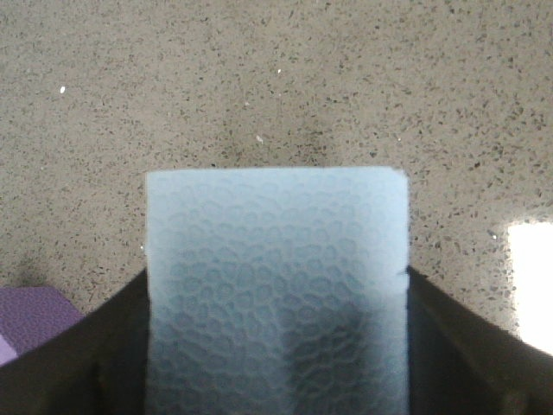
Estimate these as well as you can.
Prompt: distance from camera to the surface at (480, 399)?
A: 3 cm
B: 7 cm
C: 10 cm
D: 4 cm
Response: B

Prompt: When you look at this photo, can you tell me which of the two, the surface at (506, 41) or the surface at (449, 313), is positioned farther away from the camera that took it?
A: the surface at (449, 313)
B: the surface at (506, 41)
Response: B

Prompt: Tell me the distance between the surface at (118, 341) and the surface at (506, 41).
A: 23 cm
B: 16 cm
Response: A

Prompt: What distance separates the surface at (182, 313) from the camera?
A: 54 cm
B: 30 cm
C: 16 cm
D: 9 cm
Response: D

